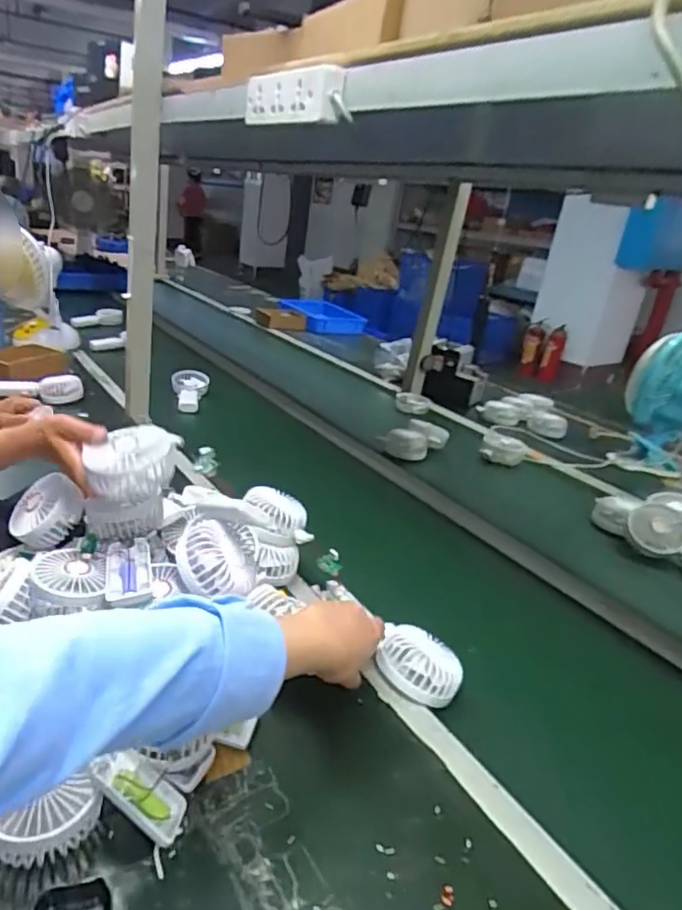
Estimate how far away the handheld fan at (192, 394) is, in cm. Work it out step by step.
Edge pixels: (190, 369), (190, 414)
Physical span ≈ 10.5 cm
Apparent span = 414 − 369 = 45 px
Focal length ≈ 590 px
Distance from the camera = focal length × physical span / apparent span = 590 × 10.5 / 45 = 137.7 cm
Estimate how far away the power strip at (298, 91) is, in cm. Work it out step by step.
Edge pixels: (243, 118), (351, 115)
Physical span ≈ 12.2 cm
Apparent span = √((351 − 243)² + (118 − 115)²) = 108 px
Distance from the camera = focal length × physical span / apparent span = 590 × 12.2 / 108 = 66.6 cm
